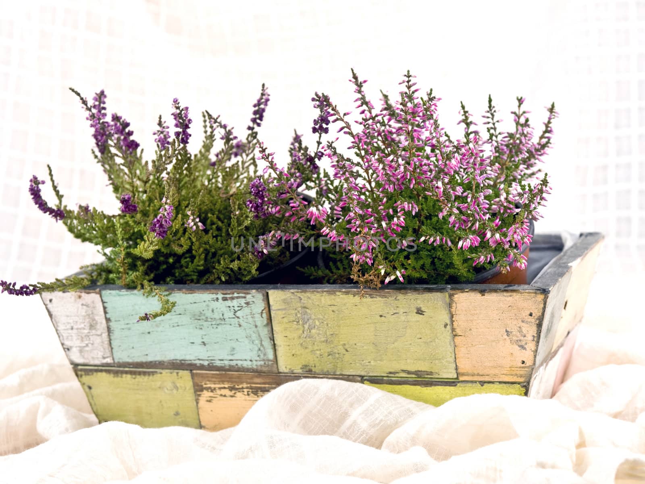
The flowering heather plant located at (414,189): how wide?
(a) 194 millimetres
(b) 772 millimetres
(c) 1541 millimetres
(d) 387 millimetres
a
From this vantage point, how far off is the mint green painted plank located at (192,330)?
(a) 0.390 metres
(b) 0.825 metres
b
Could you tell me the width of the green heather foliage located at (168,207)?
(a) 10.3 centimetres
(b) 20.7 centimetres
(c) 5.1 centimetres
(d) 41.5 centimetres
b
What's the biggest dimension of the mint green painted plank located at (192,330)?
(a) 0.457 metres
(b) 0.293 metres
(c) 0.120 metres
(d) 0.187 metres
c
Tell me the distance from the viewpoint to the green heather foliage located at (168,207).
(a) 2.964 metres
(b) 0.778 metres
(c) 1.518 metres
b
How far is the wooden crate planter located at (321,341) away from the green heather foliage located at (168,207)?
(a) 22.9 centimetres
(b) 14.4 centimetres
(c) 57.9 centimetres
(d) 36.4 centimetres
b
